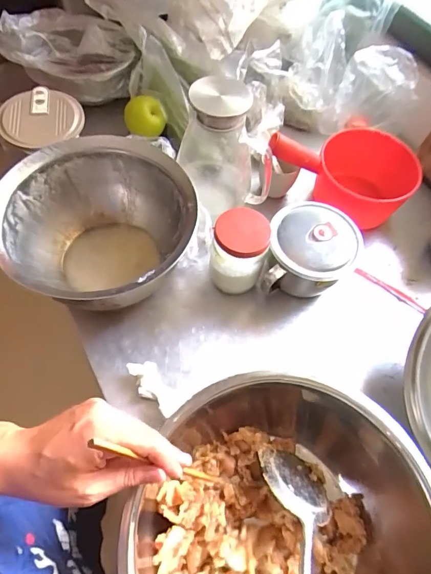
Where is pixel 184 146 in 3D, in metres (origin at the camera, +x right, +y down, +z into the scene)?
(-0.051, -0.234, 0.644)

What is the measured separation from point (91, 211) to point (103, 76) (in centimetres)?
30.8

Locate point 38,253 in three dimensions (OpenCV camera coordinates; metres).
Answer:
(-0.288, -0.055, 0.634)

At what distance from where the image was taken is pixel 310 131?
0.865 metres

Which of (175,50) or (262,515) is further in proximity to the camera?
(175,50)

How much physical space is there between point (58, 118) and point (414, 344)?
703 millimetres

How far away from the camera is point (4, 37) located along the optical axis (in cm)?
76.7

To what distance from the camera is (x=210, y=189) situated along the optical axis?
728 millimetres

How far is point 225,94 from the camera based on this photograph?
1.810 feet

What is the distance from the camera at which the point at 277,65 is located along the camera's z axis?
0.765 m

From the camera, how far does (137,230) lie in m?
0.709

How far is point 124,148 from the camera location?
62.1cm

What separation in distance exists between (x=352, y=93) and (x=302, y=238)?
1.197 ft

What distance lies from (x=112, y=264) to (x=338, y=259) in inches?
14.47

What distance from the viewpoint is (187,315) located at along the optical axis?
64.1 centimetres

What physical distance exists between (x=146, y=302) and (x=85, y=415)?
0.320 meters

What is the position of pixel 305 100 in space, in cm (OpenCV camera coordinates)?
(18.2, -37.8, 78.7)

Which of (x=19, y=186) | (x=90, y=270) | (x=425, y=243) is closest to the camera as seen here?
(x=19, y=186)

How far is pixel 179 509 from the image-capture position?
45.8 cm

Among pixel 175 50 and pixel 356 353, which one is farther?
pixel 175 50

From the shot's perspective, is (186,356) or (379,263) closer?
(186,356)

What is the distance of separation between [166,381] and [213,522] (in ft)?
0.644

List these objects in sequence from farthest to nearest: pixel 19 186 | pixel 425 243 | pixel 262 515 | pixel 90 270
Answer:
pixel 425 243, pixel 90 270, pixel 19 186, pixel 262 515
